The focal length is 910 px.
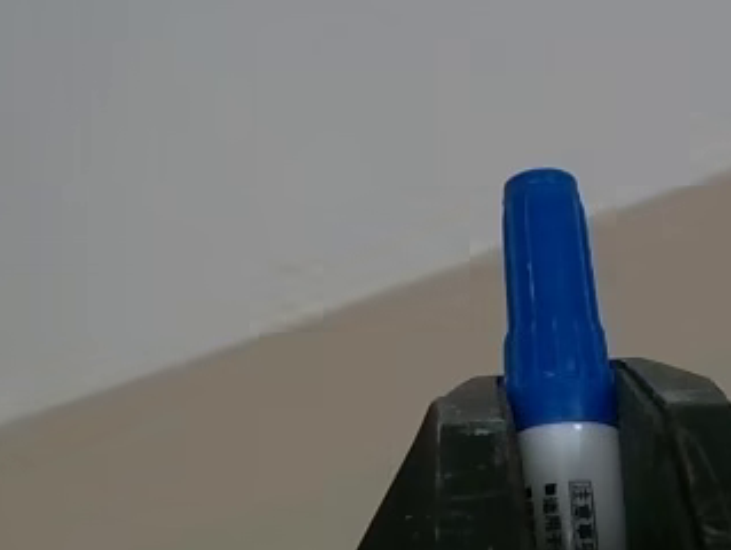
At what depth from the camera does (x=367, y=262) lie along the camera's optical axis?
531 millimetres

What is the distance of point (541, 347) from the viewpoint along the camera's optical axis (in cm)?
9.5

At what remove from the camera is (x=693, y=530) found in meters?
0.06

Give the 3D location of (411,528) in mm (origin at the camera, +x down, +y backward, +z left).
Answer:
(19, -68, -4)

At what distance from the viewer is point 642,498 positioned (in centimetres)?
7.7

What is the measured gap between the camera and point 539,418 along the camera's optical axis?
0.09 metres

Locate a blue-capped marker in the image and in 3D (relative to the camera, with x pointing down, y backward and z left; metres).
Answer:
(555, 319), at (0.005, -0.097, -0.021)

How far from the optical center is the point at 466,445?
0.248 ft

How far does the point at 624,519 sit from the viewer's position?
0.271 feet

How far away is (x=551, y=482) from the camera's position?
0.277 feet
